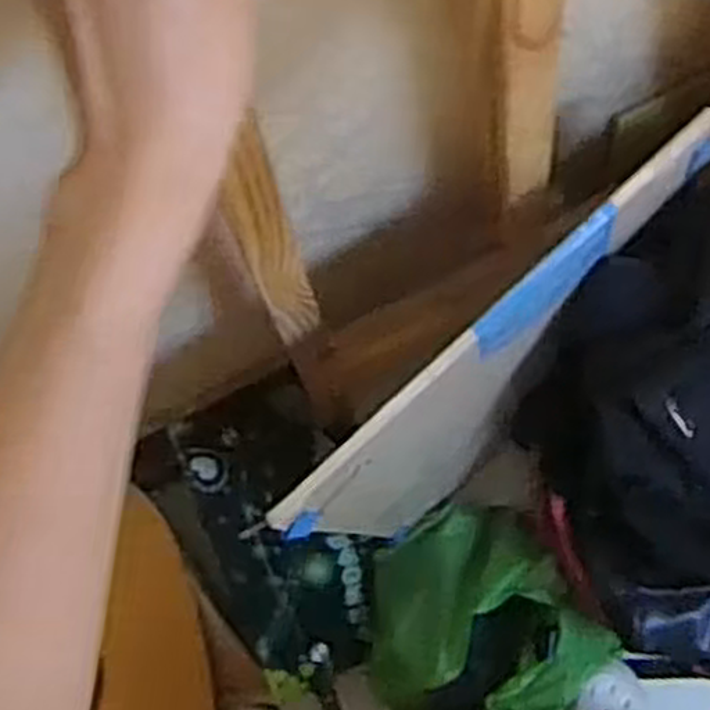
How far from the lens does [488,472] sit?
129.8 cm

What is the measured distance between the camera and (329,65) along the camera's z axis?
2.204 feet

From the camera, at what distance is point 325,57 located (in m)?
0.658

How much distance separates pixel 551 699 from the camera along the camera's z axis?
121.3 cm

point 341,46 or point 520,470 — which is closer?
point 341,46

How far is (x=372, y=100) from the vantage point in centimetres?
75.7

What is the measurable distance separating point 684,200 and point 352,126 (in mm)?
277

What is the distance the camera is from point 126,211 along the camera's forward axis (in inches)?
13.51

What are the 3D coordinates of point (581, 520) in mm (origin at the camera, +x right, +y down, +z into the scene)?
(230, 168, 1072)

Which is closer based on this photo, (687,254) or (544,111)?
(544,111)

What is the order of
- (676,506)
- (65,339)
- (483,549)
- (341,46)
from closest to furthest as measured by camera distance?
(65,339) → (341,46) → (676,506) → (483,549)

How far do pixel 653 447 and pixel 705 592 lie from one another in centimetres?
21.4

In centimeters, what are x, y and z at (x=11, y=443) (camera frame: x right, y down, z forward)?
(-9.8, 2.6, 33.0)

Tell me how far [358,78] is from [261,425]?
0.703 m

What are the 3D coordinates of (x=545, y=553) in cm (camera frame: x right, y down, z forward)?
(22.5, 23.5, 125.1)

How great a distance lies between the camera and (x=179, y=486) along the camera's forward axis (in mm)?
1321

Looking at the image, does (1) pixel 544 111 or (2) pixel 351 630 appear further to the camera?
(2) pixel 351 630

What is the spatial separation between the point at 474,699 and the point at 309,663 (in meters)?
0.206

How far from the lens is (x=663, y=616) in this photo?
105.7 centimetres

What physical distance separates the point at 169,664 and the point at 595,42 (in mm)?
870

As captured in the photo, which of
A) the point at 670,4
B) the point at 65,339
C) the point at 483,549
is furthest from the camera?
the point at 483,549

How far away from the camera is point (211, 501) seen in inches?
52.64

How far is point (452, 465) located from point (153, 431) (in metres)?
0.356
